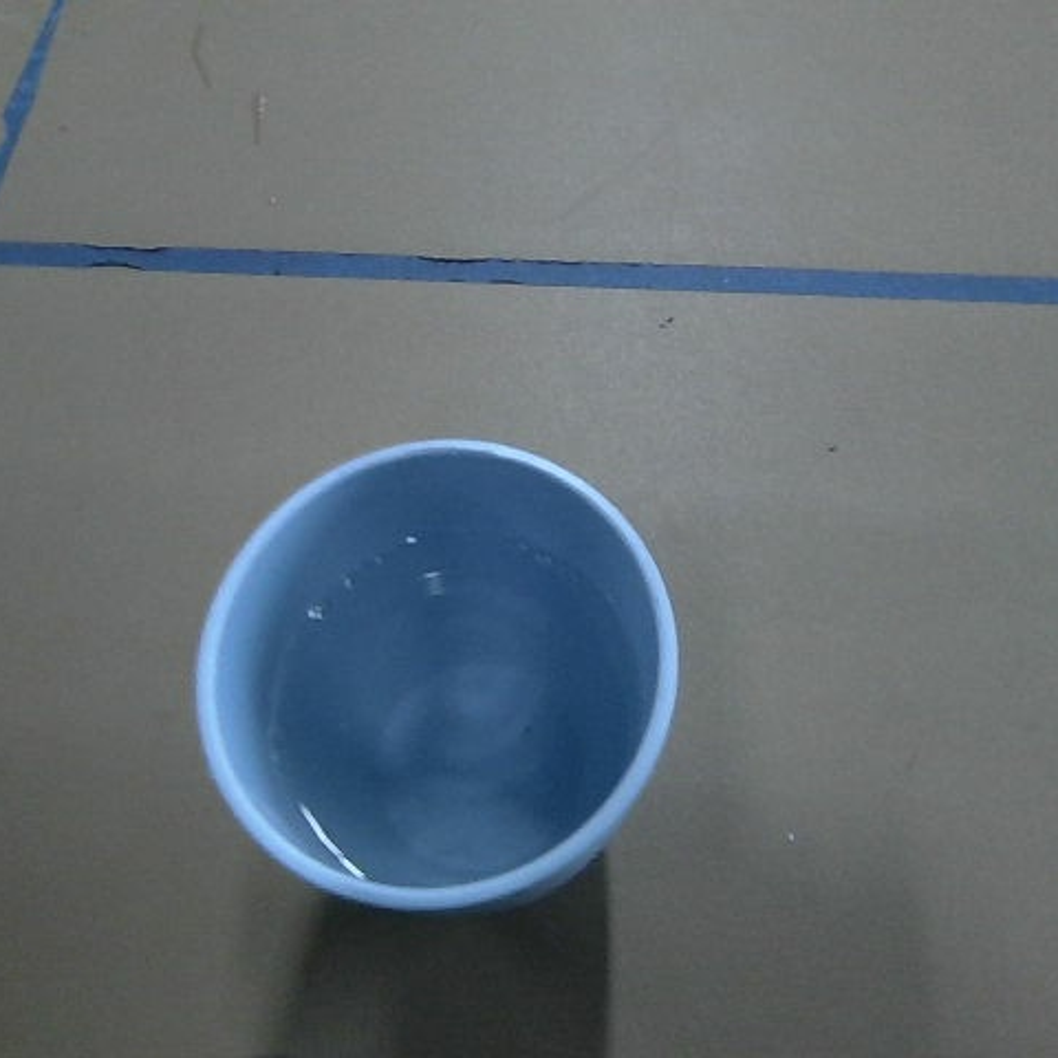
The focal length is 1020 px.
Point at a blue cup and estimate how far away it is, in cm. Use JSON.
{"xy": [439, 655], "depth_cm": 24.7}
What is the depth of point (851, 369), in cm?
30.8
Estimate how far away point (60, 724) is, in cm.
27.4
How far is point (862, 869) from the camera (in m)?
0.248
